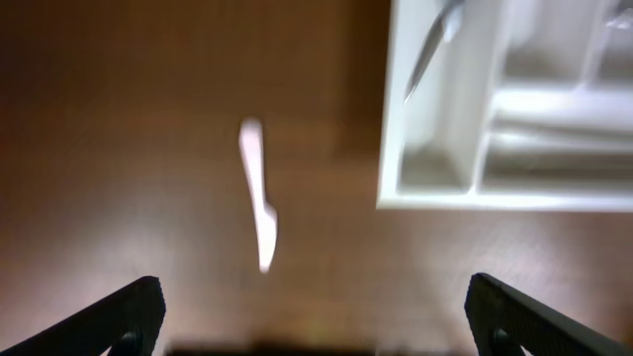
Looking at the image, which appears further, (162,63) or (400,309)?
(400,309)

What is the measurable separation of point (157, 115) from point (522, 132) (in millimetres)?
391

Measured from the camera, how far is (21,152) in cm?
35.1

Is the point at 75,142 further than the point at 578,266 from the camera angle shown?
No

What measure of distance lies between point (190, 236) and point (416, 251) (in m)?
0.270

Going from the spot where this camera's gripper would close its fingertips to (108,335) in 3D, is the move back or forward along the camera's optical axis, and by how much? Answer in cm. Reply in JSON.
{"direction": "back", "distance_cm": 2.3}

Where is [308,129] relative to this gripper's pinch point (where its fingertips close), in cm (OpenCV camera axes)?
(-0.9, -8.7, 25.0)

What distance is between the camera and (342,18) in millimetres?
316

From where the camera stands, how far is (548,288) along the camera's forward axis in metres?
0.397

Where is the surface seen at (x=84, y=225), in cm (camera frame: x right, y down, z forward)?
(-27.5, 5.5, 37.5)

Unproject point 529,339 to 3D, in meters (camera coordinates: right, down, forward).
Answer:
(0.046, 0.035, 0.069)

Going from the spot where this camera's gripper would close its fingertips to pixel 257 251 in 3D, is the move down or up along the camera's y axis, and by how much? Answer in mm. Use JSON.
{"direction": "down", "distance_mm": 53}

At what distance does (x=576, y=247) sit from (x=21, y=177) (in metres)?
0.652

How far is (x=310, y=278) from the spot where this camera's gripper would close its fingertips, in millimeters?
312

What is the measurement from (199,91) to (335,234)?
0.218 m

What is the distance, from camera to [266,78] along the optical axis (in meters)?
0.331

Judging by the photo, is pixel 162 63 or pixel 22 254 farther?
pixel 22 254

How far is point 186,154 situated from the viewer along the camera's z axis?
35.2 centimetres

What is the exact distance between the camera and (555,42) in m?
0.295

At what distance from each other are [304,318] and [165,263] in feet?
0.609

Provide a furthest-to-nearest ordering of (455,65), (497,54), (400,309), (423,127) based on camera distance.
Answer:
(400,309)
(423,127)
(455,65)
(497,54)

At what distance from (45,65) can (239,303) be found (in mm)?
337

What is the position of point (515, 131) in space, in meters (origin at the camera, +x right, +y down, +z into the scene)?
(0.213, -0.052, 0.342)

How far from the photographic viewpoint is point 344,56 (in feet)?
1.067

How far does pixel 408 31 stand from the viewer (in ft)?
1.042

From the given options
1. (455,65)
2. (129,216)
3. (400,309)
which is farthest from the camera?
(400,309)

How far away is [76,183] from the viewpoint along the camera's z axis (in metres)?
0.361
